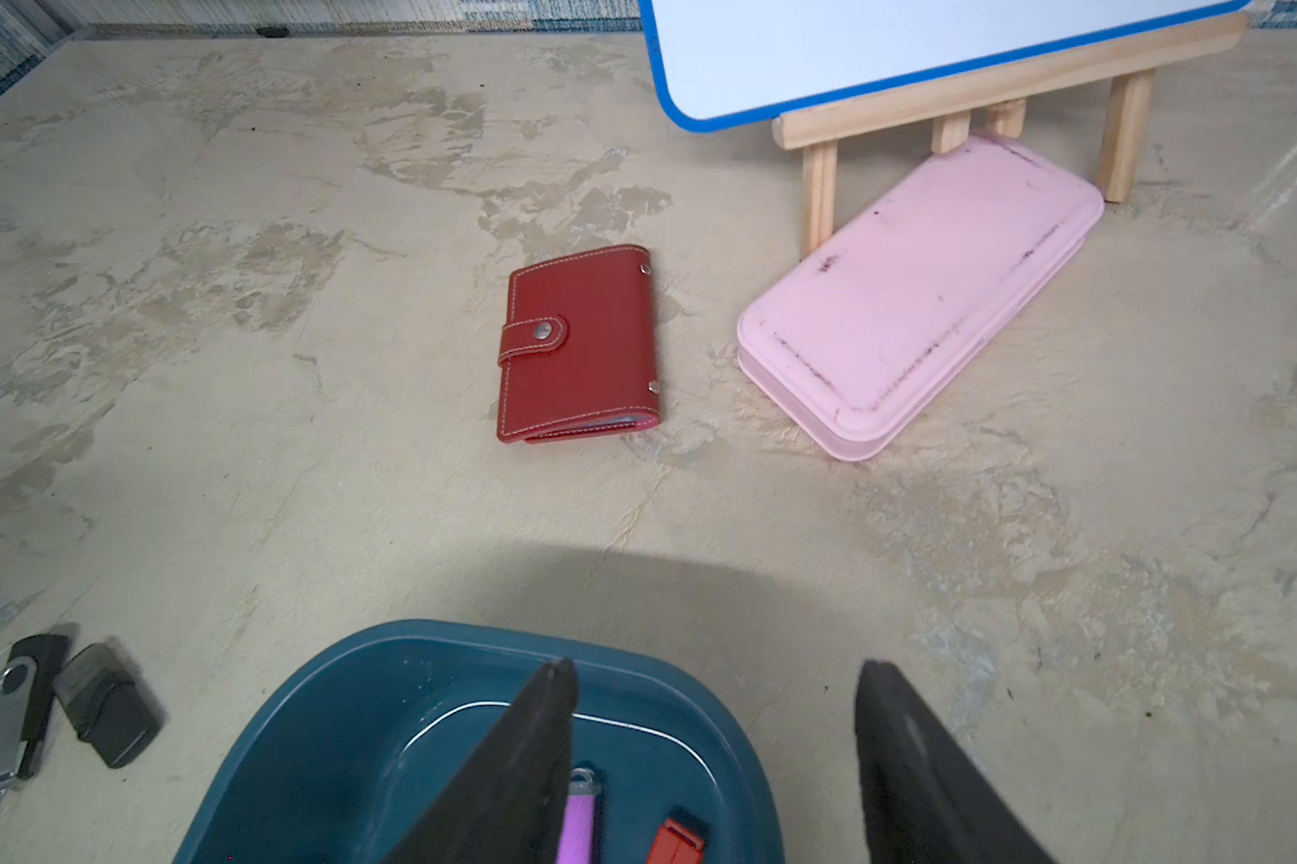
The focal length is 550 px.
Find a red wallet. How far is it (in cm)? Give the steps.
Position in the image: (580, 373)
Edges: (499, 348), (654, 339)
Size in pixels = √((654 − 499)² + (348 − 339)²) = 155 px
True size ≈ 8.1 cm
Distance = focal length × true size ÷ size in pixels = 550 × 8.1 ÷ 155 = 28.7 cm
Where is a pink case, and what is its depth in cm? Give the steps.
Position in the image: (884, 312)
Edges: (857, 217), (984, 344)
Size in pixels = √((984 − 857)² + (344 − 217)²) = 180 px
True size ≈ 9.0 cm
Distance = focal length × true size ÷ size in pixels = 550 × 9.0 ÷ 180 = 27.5 cm
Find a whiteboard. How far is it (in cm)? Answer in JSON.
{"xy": [803, 2], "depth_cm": 23.9}
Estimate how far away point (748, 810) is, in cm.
15.0
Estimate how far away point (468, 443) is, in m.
0.285
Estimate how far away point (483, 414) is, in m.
0.292
